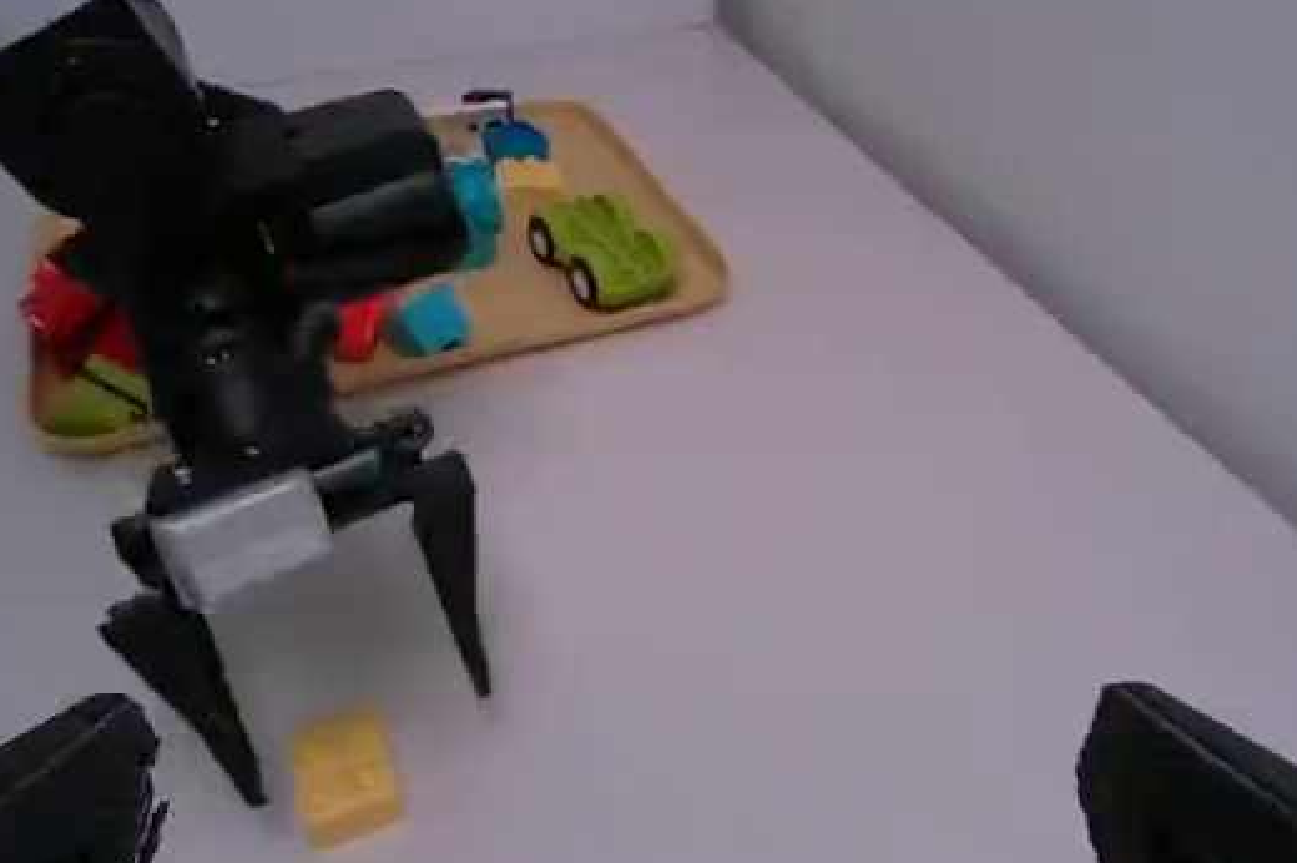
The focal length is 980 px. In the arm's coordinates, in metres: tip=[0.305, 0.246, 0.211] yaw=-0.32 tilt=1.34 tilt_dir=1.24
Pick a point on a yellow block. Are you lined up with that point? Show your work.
Yellow block: pixel (345, 774)
Where the gripper would land if it went straight down: below the picture
Offset right in the picture ≈ -0.088 m
Offset up in the picture ≈ 0.125 m
Picture right, in the arm's axes = (cos(yaw), sin(yaw)) = (cos(-0.32), sin(-0.32)) = (0.949, -0.315)
Picture up, in the arm's axes = (-sin(yaw), cos(yaw)) = (0.315, 0.949)
Move = offset right × picture right + offset up × picture up = -0.088 × (0.949, -0.315) + 0.125 × (0.315, 0.949) = (-0.044, 0.146) m
Target = tip + move = (0.305, 0.246) + (-0.044, 0.146) = (0.261, 0.392) m
Distance to move = √((-0.044)² + 0.146²) = 0.152 m
Lined up (within 0.02 m)? 0.152 ≥ 0.02, so no
